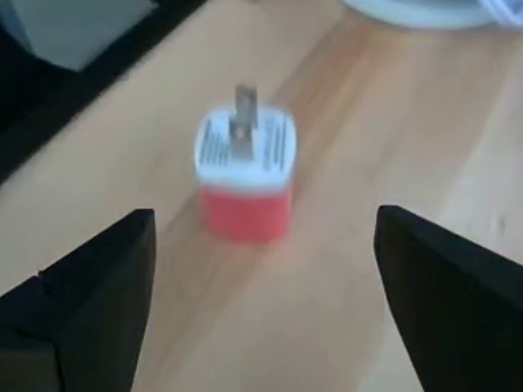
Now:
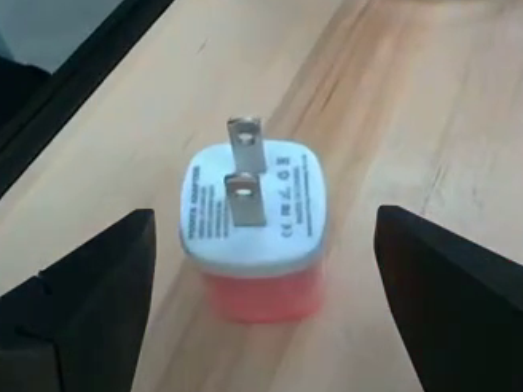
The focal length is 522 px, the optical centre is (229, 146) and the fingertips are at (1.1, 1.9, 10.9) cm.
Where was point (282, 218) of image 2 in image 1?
[264, 158]
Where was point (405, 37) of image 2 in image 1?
[379, 56]
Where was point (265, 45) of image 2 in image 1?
[270, 48]
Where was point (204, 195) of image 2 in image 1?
[213, 137]
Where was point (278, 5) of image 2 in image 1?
[285, 20]
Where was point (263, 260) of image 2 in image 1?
[249, 185]
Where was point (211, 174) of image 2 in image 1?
[219, 126]
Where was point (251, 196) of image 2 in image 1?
[245, 138]
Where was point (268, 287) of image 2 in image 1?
[250, 206]
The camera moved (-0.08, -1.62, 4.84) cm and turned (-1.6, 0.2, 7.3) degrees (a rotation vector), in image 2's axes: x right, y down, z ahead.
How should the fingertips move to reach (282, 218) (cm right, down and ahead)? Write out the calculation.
Match in image 1: (264, 158)
Lens distortion: small
Without the rotation = (264, 158) rotated by (1.6, -0.2, -7.3) degrees = (262, 139)
Shift in y = 139 − 218 = -79 px
Pixels from centre = 139 − 146 = -7 px
Depth = (focal length × move down − pixels from centre × move ahead) ÷ shift = (522 × (-1.62) − (-7) × 4.84) ÷ (-79) = (-845.64 − (-33.88)) ÷ (-79) = -811.76 ÷ (-79) = 10.3 cm
Right of the camera = (x − centre x) × depth ÷ focal length = (282 − 229) × 10.3 ÷ 522 = 1.0 cm
Down from the camera = (y − centre y) × depth ÷ focal length = (218 − 146) × 10.3 ÷ 522 = 1.4 cm
Offset = (right, down, depth) − fingertips = (1.0, 1.4, 10.3) − (1.1, 1.9, 10.9) = (-0.1, -0.5, -0.6) cm
Between the fingers? yes
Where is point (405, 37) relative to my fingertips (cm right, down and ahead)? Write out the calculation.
Match in image 1: (379, 56)
Lens distortion: small
Without the rotation = (379, 56) rotated by (1.6, -0.2, -7.3) degrees = (364, 23)
Shift in x = 364 − 405 = -41 px
Pixels from centre = 364 − 229 = 135 px
Depth = (focal length × move right − pixels from centre × move ahead) ÷ shift = (522 × (-0.08) − 135 × 4.84) ÷ (-41) = (-41.76 − 653.4) ÷ (-41) = -695.16 ÷ (-41) = 17.0 cm
Right of the camera = (x − centre x) × depth ÷ focal length = (405 − 229) × 17.0 ÷ 522 = 5.7 cm
Down from the camera = (y − centre y) × depth ÷ focal length = (37 − 146) × 17.0 ÷ 522 = -3.5 cm
Offset = (right, down, depth) − fingertips = (5.7, -3.5, 17.0) − (1.1, 1.9, 10.9) = (4.6, -5.4, 6.1) cm
Between the fingers? no
